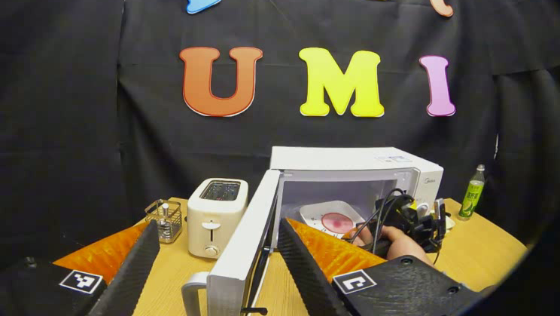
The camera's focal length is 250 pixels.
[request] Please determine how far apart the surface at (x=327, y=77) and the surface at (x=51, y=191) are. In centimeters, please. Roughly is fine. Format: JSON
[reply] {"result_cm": 107}
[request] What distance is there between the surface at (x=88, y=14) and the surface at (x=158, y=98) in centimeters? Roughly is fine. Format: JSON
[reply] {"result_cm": 47}
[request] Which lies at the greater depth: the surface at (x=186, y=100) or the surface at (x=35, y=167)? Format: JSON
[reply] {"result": "surface at (x=186, y=100)"}
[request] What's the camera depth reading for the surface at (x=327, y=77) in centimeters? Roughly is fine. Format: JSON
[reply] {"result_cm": 85}
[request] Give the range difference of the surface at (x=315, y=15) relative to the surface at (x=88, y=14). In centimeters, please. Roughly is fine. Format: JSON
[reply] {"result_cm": 31}
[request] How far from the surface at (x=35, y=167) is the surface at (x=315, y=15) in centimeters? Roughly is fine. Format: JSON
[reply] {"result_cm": 118}
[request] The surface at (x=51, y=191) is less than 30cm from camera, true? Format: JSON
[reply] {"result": false}
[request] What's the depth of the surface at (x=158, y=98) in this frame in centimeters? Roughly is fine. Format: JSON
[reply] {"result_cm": 79}
